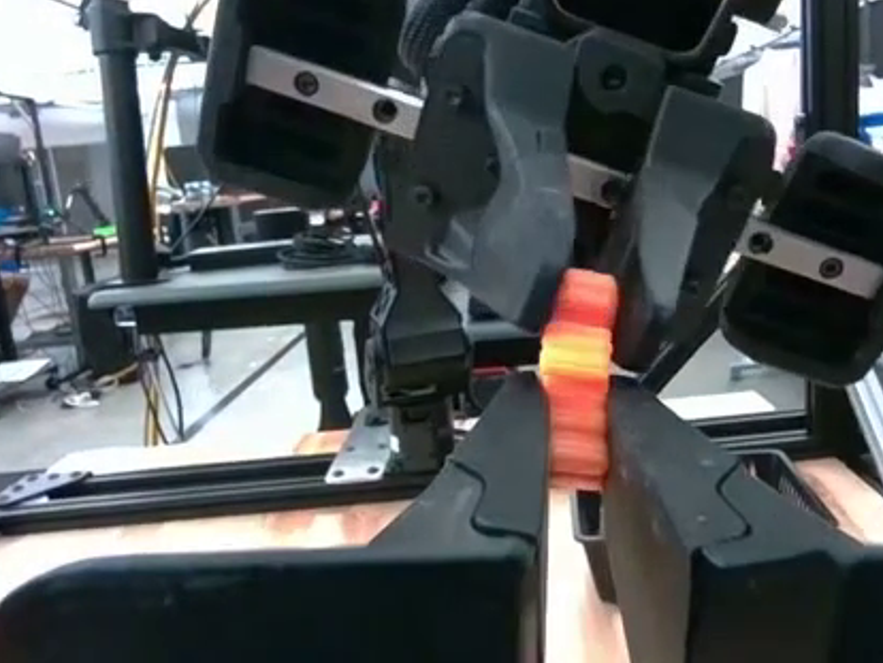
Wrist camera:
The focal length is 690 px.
For a two-finger grasp, how wide is the trinket @ (574,359)? Roughly is fine. Write numbers in words.
One centimetre
Length of the trinket @ (574,359) (longest side)? Roughly is fine. Write numbers in words.
Three centimetres
Estimate how far from the lens the trinket @ (574,359) is. Roughly is fine. Write numbers in words.
Ten centimetres
